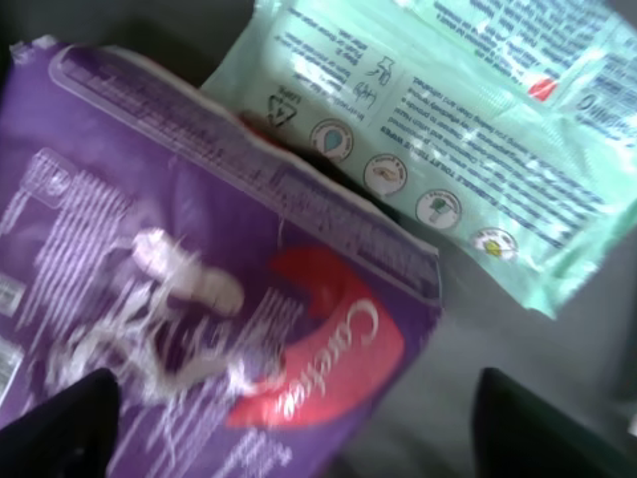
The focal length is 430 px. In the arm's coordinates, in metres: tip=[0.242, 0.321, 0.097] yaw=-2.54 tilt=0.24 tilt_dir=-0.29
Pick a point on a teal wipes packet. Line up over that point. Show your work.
Teal wipes packet: at (503, 112)
Where the gripper would land: (292, 361)
Error right in the picture ≈ 0.052 m
Error up in the picture ≈ 0.062 m
Picture right, in the arm's axes = (cos(yaw), sin(yaw)) = (cos(-2.54), sin(-2.54)) = (-0.824, -0.566)
Picture up, in the arm's axes = (-sin(yaw), cos(yaw)) = (0.566, -0.824)
Move = error right · picture right + error up · picture up = 0.052 · (-0.824, -0.566) + 0.062 · (0.566, -0.824) = (-0.008, -0.081) m
Goal = tip + move = (0.242, 0.321) + (-0.008, -0.081) = (0.234, 0.240) m
Distance to move = √((-0.008)² + (-0.081)²) = 0.081 m
Lined up to begin with (within 0.02 m)? 0.081 ≥ 0.02, so no
